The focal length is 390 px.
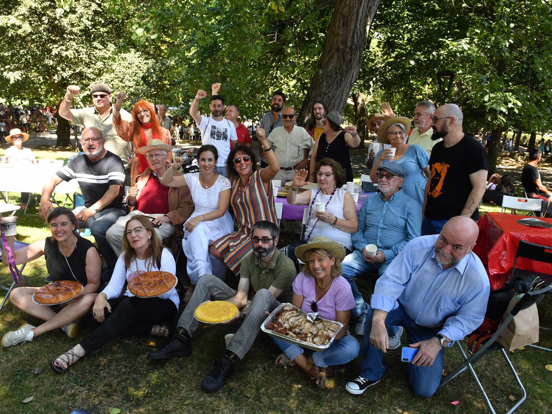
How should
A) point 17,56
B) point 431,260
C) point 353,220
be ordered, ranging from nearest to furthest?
point 431,260 → point 353,220 → point 17,56

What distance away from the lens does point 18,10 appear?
1446cm

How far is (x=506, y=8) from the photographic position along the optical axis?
362 inches

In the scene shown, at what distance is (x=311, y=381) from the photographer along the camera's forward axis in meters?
3.19

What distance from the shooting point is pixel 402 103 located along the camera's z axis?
18632mm

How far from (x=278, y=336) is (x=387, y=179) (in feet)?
6.60

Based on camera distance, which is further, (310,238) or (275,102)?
(275,102)

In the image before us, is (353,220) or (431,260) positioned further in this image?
(353,220)

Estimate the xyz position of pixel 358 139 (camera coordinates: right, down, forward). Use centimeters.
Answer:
(115, -94, 552)

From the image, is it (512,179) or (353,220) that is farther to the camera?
(512,179)

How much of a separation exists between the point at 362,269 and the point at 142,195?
2823 mm

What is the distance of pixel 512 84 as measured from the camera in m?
9.49

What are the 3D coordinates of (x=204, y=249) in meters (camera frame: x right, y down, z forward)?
(-0.79, 0.47, 4.32)

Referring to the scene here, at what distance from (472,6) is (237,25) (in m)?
7.35

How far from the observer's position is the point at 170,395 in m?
3.00

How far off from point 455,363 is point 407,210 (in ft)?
4.85

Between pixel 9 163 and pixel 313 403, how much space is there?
303 inches

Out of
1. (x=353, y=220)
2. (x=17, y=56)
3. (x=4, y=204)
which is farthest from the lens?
(x=17, y=56)

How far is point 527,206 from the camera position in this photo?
20.4ft

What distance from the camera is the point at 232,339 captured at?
10.5ft

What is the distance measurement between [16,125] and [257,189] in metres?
30.9

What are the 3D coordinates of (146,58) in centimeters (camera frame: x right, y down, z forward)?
(-560, -643, 1697)

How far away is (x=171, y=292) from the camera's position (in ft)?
12.3
